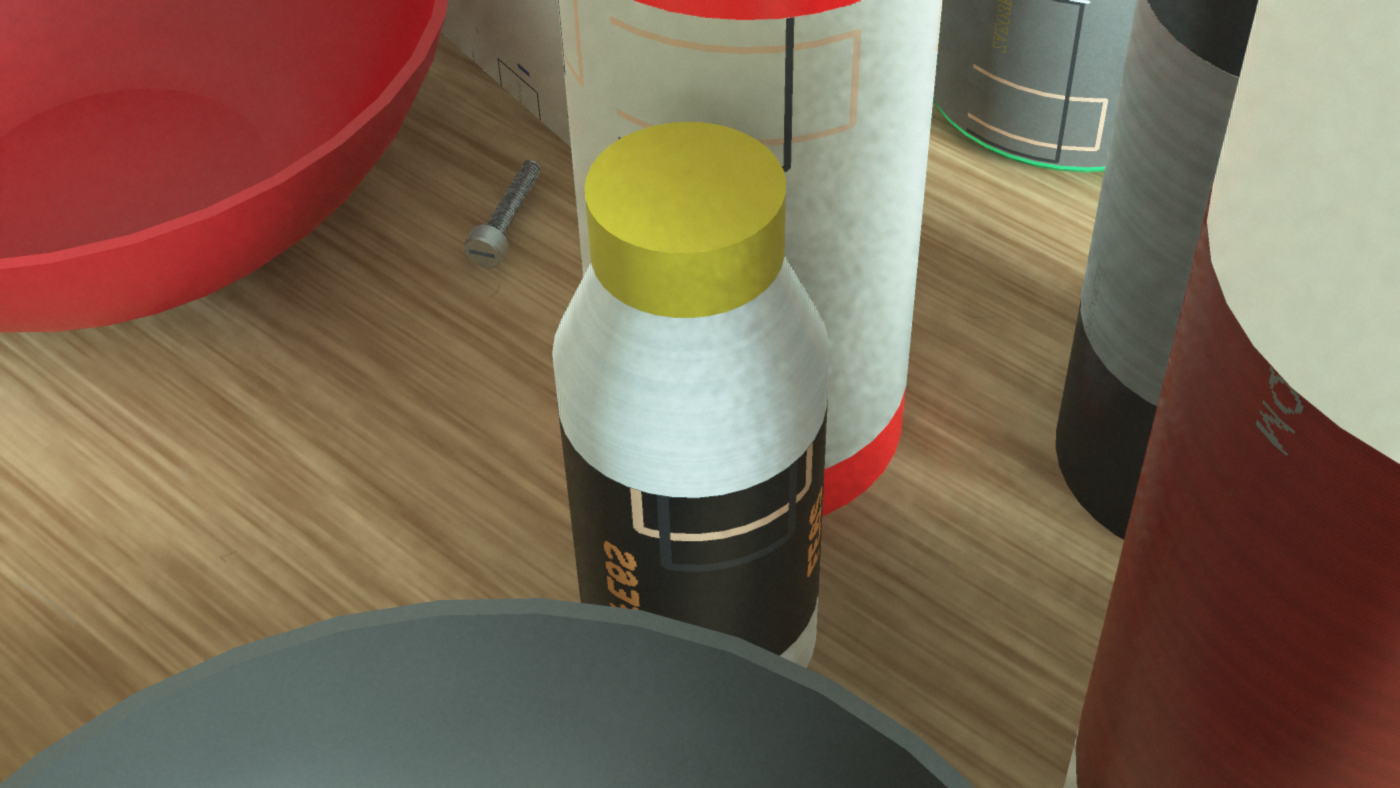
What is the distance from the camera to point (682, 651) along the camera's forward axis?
276 millimetres

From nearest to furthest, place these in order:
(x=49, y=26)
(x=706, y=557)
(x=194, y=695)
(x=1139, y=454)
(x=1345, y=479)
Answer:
(x=1345, y=479), (x=194, y=695), (x=706, y=557), (x=1139, y=454), (x=49, y=26)

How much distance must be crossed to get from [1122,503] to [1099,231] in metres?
0.058

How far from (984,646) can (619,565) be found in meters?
0.082

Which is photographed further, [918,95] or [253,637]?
[253,637]

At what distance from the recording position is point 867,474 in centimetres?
36.6

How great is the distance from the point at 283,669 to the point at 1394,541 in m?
0.168

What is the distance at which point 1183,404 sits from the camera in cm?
20.9

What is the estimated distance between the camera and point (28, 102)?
45.7cm

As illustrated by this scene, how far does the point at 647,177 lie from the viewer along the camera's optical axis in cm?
26.6

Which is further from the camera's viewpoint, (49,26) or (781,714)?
(49,26)

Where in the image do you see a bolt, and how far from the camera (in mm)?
[492, 235], 413 mm

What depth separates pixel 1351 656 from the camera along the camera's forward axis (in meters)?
0.197

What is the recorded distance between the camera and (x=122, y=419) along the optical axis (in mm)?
388

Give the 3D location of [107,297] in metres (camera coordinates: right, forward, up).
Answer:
(-0.119, 0.357, 0.019)

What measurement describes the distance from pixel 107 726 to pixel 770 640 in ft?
0.373

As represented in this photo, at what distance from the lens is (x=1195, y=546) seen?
8.33 inches

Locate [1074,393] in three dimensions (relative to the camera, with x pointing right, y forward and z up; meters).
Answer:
(0.075, 0.356, 0.000)
